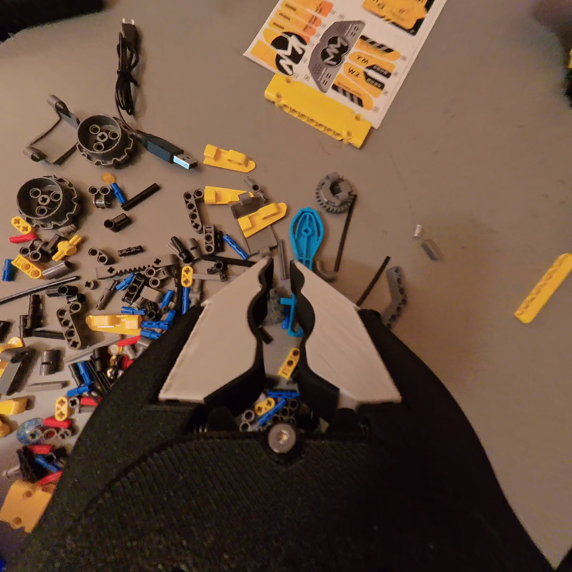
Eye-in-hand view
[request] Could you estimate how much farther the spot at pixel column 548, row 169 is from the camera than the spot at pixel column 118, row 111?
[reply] 3.2 cm.
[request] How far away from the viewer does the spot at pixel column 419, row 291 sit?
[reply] 19.2 cm.
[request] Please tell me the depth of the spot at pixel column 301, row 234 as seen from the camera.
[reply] 18.4 cm.
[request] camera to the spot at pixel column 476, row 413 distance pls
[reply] 18.5 cm.
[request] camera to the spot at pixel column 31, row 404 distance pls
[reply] 16.5 cm.
